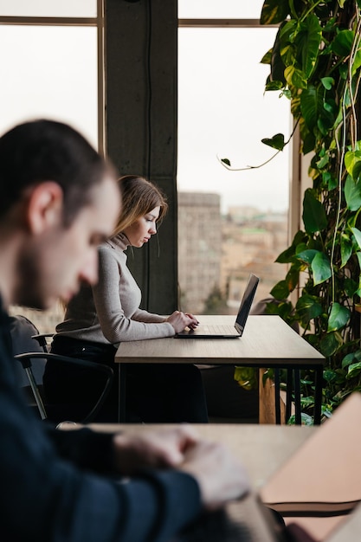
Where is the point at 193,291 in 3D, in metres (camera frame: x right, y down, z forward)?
(0.09, 0.14, 4.73)

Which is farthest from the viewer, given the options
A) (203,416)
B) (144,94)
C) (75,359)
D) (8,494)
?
(144,94)

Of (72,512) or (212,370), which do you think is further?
(212,370)

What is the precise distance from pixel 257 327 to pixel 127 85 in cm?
188

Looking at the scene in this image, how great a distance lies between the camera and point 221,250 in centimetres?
483

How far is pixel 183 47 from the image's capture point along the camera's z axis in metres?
4.61

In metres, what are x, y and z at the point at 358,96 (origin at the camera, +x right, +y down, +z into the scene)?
(0.96, -0.94, 3.75)

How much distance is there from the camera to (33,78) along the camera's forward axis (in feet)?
15.2

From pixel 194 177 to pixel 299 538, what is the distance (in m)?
3.72

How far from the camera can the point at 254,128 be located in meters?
4.71

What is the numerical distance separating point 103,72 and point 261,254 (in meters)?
1.61

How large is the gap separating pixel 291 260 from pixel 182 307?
1.16 meters

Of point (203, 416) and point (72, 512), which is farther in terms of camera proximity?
point (203, 416)

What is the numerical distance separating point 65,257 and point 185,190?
12.7ft

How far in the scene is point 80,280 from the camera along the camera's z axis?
3.26 feet

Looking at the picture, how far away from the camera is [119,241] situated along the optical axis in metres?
3.00

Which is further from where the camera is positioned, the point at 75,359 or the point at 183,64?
the point at 183,64

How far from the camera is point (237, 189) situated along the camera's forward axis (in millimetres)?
4781

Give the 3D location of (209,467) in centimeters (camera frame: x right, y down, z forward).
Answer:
(4, 26, 93)

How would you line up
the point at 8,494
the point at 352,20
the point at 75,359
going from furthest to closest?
the point at 352,20
the point at 75,359
the point at 8,494

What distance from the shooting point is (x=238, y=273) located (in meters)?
4.81

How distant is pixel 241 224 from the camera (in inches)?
190

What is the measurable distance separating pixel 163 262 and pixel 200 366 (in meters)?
0.73
